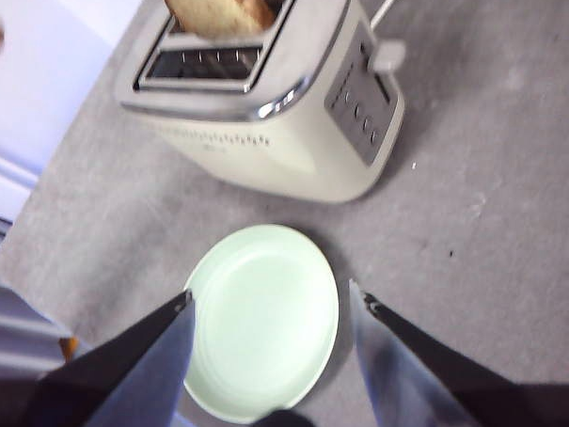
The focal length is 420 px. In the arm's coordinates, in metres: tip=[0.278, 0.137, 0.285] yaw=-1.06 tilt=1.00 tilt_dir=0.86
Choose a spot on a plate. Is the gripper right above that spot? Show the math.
Plate: at (262, 286)
Going straight down, the gripper lands at: (433, 407)
Error right in the image ≈ -0.159 m
Error up in the image ≈ 0.131 m
Image right, in the arm's axes = (cos(yaw), sin(yaw)) = (cos(-1.06), sin(-1.06)) = (0.489, -0.872)
Image up, in the arm's axes = (-sin(yaw), cos(yaw)) = (0.872, 0.489)
Move = error right × image right + error up × image up = -0.159 × (0.489, -0.872) + 0.131 × (0.872, 0.489) = (0.036, 0.203) m
Goal = tip + move = (0.278, 0.137) + (0.036, 0.203) = (0.314, 0.340) m
Length of the move = √(0.036² + 0.203²) = 0.206 m
Lined up (within 0.02 m)? 0.206 ≥ 0.02, so no
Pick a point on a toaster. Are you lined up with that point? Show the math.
Toaster: at (285, 111)
Going straight down, the gripper lands at: (433, 407)
Error right in the image ≈ -0.041 m
Error up in the image ≈ 0.184 m
Image right, in the arm's axes = (cos(yaw), sin(yaw)) = (cos(-1.06), sin(-1.06)) = (0.489, -0.872)
Image up, in the arm's axes = (-sin(yaw), cos(yaw)) = (0.872, 0.489)
Move = error right × image right + error up × image up = -0.041 × (0.489, -0.872) + 0.184 × (0.872, 0.489) = (0.140, 0.126) m
Goal = tip + move = (0.278, 0.137) + (0.140, 0.126) = (0.418, 0.263) m
Length of the move = √(0.140² + 0.126²) = 0.188 m
Lined up (within 0.02 m)? 0.188 ≥ 0.02, so no
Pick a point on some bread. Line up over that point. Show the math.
Bread: at (206, 15)
Going straight down, the gripper lands at: (433, 407)
Error right in the image ≈ -0.112 m
Error up in the image ≈ 0.320 m
Image right, in the arm's axes = (cos(yaw), sin(yaw)) = (cos(-1.06), sin(-1.06)) = (0.489, -0.872)
Image up, in the arm's axes = (-sin(yaw), cos(yaw)) = (0.872, 0.489)
Move = error right × image right + error up × image up = -0.112 × (0.489, -0.872) + 0.320 × (0.872, 0.489) = (0.224, 0.254) m
Goal = tip + move = (0.278, 0.137) + (0.224, 0.254) = (0.502, 0.391) m
Length of the move = √(0.224² + 0.254²) = 0.339 m
Lined up to begin with (within 0.02 m)? 0.339 ≥ 0.02, so no
